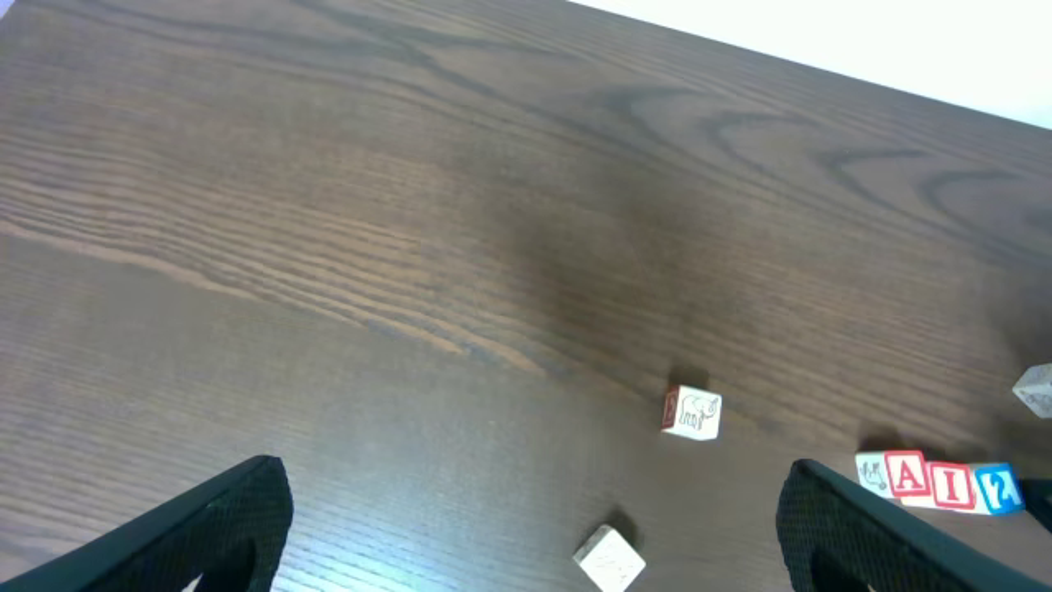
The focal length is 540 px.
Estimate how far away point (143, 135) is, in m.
0.42
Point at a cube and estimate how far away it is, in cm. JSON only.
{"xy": [872, 462], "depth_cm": 37.4}
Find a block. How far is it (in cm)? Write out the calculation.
Pixel: (692, 405)
Endpoints: (664, 408), (719, 418)
Apparent size = √((719 − 664)² + (418 − 408)²) = 56 px
Real size ≈ 3.7 cm
Depth = focal length × real size / apparent size = 540 × 3.7 / 56 = 35.7 cm
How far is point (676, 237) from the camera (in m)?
0.43
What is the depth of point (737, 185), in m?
0.46
